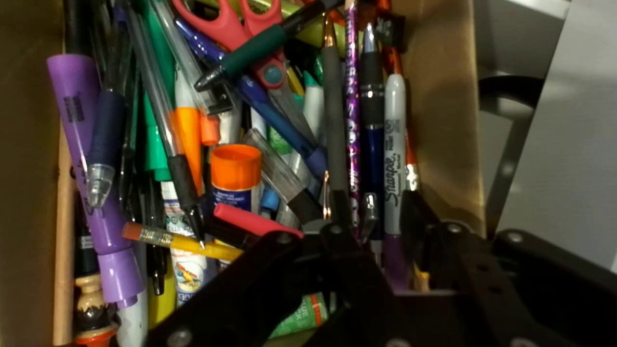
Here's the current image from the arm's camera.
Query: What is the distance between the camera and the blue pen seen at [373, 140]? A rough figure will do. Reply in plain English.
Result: By my estimate, the blue pen seen at [373, 140] is 19 centimetres from the camera.
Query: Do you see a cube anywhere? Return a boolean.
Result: false
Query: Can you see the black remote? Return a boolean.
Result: false
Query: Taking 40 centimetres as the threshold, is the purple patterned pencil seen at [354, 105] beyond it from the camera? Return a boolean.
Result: false
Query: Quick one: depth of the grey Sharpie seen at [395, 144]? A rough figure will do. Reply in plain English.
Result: The camera sees the grey Sharpie seen at [395, 144] at a depth of 19 centimetres.
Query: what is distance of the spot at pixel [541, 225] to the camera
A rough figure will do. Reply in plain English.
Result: The estimated depth of the spot at pixel [541, 225] from the camera is 19 centimetres.
